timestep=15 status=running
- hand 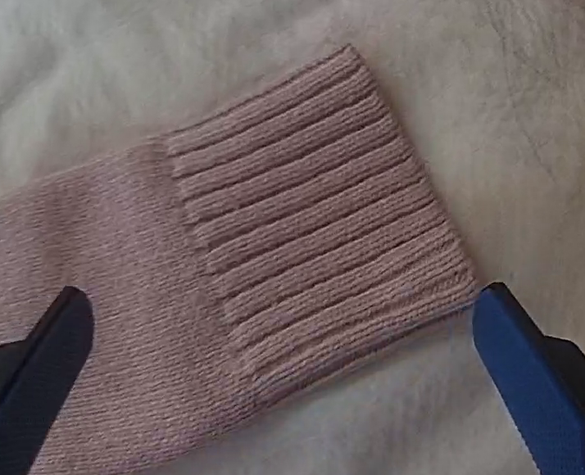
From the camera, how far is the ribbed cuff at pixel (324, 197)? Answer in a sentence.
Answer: The distance from the camera to the ribbed cuff at pixel (324, 197) is 5.8 inches.
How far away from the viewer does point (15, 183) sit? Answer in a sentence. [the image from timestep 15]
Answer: Relative to the camera, point (15, 183) sits at a depth of 6.3 inches.
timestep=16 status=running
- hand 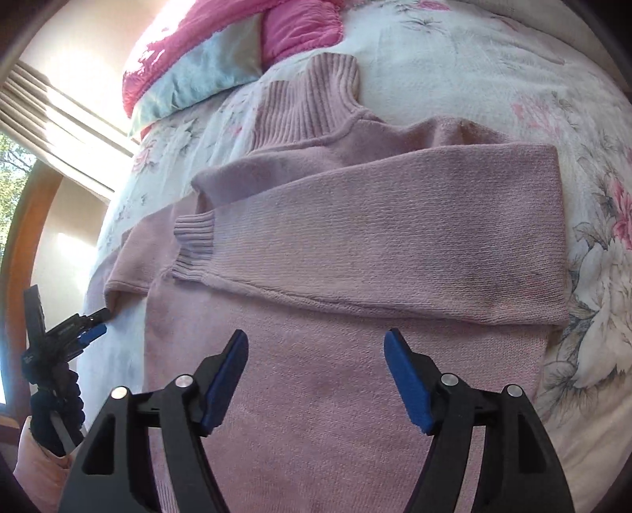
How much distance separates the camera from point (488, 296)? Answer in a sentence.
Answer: In this image, the depth of point (488, 296) is roughly 5.4 inches.
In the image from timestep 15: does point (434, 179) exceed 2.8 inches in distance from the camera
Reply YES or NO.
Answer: YES.
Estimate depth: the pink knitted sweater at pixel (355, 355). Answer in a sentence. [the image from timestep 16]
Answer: The depth of the pink knitted sweater at pixel (355, 355) is 6.7 inches.
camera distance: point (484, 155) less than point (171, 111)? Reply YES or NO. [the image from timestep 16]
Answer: YES.
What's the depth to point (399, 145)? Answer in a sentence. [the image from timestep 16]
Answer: Point (399, 145) appears at a camera distance of 7.2 inches.
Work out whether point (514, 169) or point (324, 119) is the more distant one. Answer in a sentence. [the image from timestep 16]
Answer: For point (514, 169) versus point (324, 119), the deeper object is point (324, 119).
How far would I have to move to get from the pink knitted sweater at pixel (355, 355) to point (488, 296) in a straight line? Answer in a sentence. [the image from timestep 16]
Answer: The straight-line distance between the pink knitted sweater at pixel (355, 355) and point (488, 296) is 4.2 inches.
